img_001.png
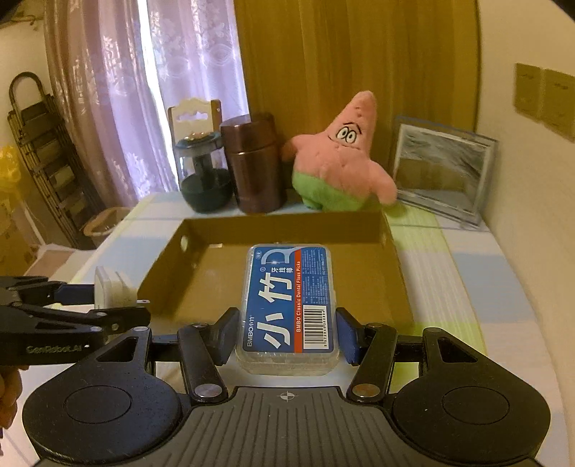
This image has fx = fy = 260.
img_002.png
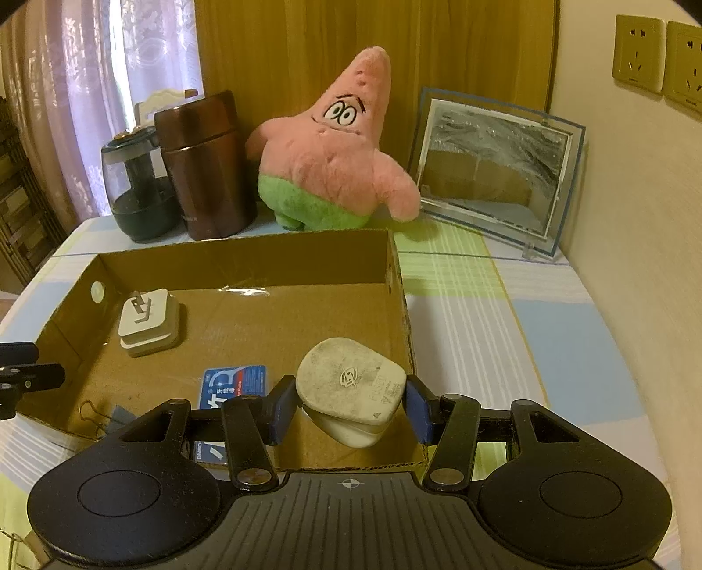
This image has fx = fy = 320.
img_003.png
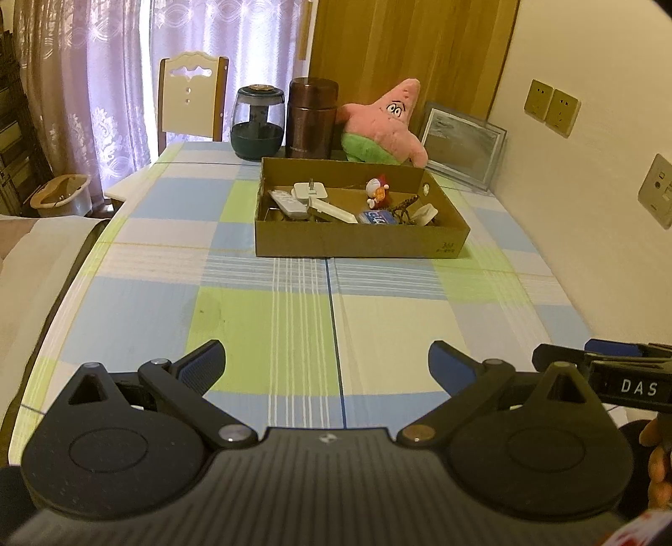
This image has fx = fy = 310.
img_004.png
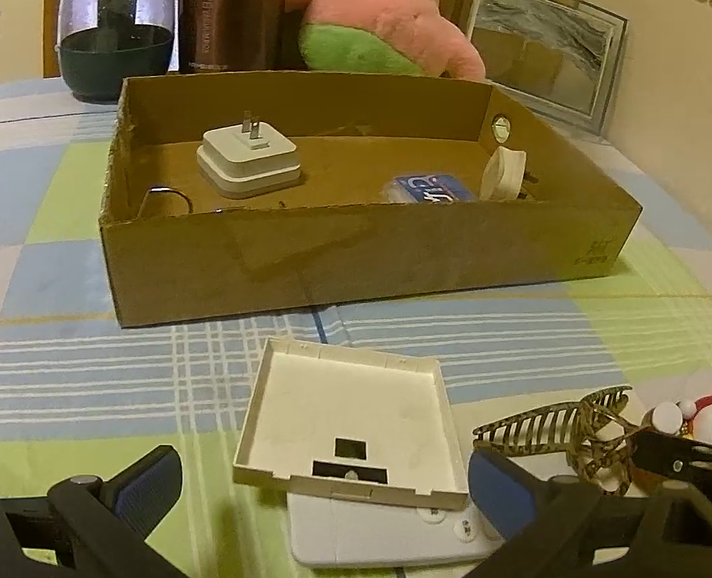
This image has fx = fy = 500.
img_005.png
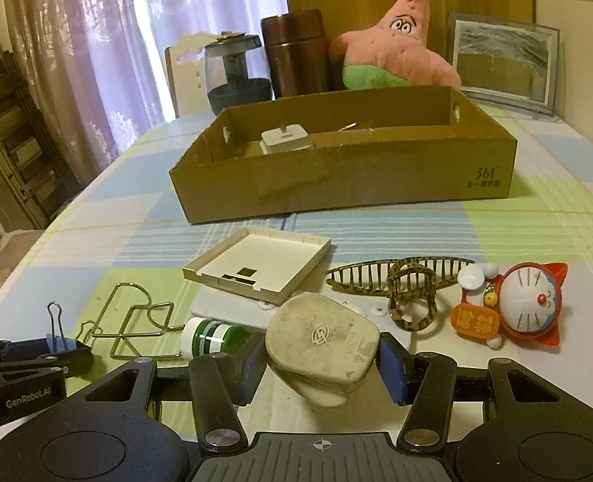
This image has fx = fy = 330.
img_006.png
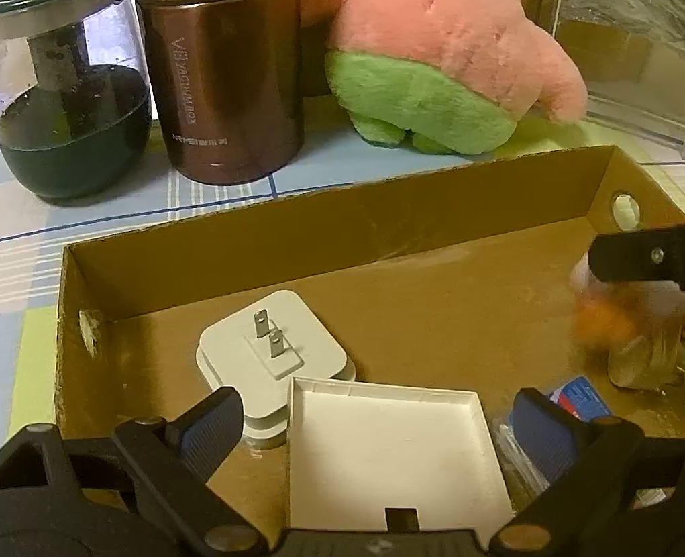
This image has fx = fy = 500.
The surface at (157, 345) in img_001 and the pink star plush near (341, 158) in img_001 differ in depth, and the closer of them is the surface at (157, 345) in img_001.
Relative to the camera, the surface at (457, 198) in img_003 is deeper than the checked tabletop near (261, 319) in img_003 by 30.4 cm.
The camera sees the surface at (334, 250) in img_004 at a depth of 24.6 cm.
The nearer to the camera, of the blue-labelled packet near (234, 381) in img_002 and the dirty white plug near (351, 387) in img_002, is the dirty white plug.
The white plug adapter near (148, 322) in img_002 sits 26.5 cm from the camera.
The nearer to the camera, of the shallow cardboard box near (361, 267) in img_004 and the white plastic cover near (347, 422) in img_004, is the white plastic cover.
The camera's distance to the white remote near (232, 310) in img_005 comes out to 21.6 cm.
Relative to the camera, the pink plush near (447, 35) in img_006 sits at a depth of 28.9 cm.
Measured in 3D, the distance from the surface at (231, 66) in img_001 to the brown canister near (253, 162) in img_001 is 107.5 cm.
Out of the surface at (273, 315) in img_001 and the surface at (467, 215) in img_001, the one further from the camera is the surface at (467, 215) in img_001.
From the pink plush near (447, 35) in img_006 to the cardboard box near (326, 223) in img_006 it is 14.8 cm.
